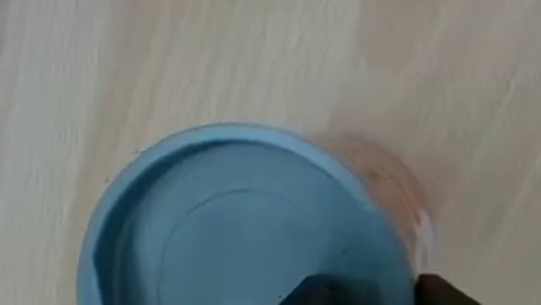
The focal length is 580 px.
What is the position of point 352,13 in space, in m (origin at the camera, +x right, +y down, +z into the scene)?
(0.026, -0.043, 0.182)

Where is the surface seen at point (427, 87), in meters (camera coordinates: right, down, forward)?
(0.048, -0.020, 0.175)

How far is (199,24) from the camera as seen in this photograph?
0.197m

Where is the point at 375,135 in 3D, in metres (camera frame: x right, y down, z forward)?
(0.033, -0.005, 0.180)

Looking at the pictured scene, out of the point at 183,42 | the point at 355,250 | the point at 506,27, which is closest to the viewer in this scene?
the point at 355,250

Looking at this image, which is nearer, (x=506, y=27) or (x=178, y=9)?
(x=506, y=27)

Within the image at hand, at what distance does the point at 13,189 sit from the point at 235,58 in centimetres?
9.7

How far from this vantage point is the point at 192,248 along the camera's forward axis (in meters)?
0.110

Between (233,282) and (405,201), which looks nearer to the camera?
(233,282)

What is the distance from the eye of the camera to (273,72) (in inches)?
7.46

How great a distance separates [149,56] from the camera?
0.202 m

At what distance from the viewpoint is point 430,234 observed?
0.173 m

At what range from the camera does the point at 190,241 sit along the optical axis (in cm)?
10.9

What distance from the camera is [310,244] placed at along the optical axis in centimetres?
10.3

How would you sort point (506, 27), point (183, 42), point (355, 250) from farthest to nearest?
point (183, 42) > point (506, 27) > point (355, 250)

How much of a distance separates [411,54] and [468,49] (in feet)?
0.055

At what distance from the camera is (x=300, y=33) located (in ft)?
0.612

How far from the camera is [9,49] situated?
0.218 m

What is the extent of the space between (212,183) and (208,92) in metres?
0.093

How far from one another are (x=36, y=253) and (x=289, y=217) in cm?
14.7

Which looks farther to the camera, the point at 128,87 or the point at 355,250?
the point at 128,87

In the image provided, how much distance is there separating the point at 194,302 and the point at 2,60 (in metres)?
0.149

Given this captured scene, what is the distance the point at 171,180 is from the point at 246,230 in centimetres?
1.7
